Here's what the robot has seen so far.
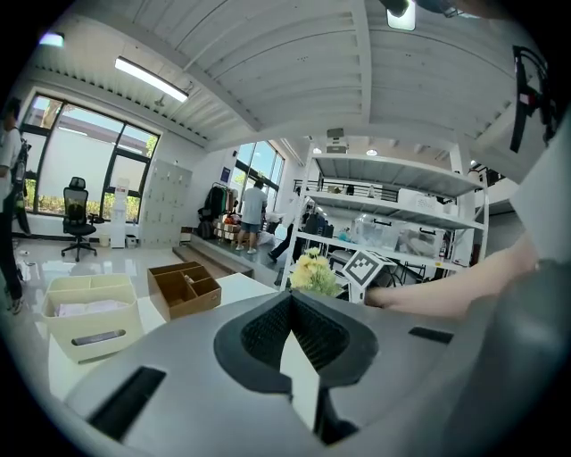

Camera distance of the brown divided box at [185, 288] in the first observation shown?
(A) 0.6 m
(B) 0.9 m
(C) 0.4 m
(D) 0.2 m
C
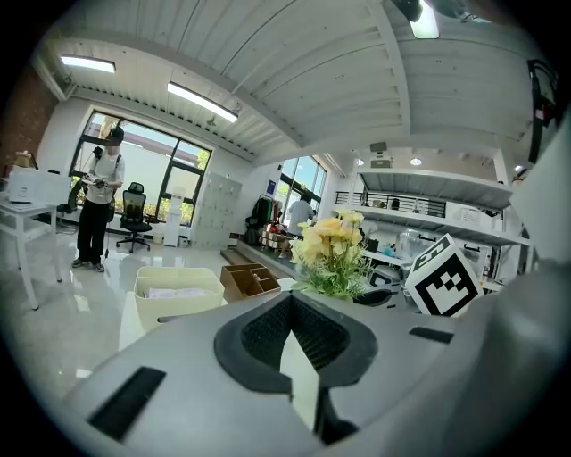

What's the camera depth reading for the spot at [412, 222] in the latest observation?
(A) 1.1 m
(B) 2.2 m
A
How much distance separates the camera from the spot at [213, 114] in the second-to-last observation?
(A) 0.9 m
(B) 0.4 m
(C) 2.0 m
C
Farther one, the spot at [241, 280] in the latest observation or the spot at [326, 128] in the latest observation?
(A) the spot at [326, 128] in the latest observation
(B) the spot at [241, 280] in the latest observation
A
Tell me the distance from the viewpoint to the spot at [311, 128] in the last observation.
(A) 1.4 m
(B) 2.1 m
B
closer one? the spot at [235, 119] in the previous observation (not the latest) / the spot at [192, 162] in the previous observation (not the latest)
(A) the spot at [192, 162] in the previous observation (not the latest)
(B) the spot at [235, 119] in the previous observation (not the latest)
B
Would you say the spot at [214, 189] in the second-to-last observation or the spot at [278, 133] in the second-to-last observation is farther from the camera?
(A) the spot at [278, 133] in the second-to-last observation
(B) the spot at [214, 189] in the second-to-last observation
B
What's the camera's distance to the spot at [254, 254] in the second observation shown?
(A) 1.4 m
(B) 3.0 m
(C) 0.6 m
B
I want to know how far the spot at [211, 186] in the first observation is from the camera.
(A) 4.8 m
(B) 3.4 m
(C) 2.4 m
B
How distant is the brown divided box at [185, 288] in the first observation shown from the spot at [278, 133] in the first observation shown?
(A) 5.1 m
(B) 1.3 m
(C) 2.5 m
C
